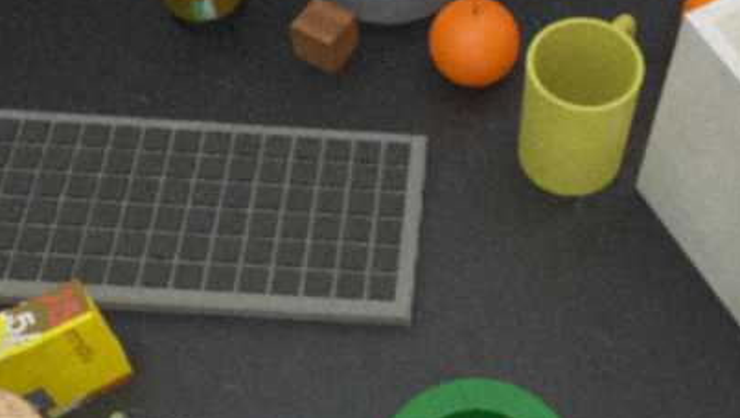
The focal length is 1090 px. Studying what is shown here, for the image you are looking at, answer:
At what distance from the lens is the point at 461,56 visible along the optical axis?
701 millimetres

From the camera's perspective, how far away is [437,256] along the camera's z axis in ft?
2.22

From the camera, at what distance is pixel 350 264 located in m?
0.66

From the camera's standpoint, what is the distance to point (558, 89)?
0.70 meters

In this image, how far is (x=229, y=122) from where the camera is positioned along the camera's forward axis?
0.74 metres

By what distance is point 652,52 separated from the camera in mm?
747

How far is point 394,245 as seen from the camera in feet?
2.18

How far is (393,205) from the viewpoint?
0.68m

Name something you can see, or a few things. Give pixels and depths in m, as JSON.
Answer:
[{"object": "block", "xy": [324, 34], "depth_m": 0.730}, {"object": "keyboard", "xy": [170, 216], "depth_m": 0.682}]
